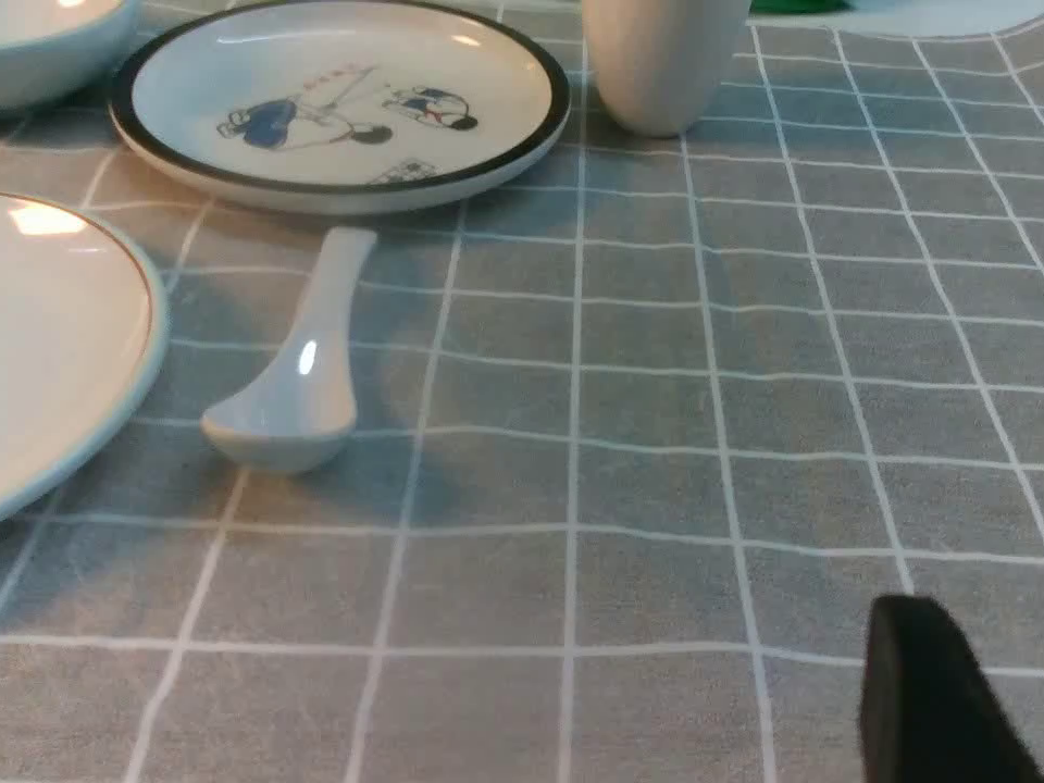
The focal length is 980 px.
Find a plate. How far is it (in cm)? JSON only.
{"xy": [326, 107], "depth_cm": 45.4}
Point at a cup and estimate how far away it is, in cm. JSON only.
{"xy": [660, 41], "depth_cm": 43.4}
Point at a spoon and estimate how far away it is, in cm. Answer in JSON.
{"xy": [283, 422], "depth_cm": 28.7}
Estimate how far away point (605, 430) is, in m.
0.325
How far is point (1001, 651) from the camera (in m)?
0.276
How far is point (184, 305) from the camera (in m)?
0.349
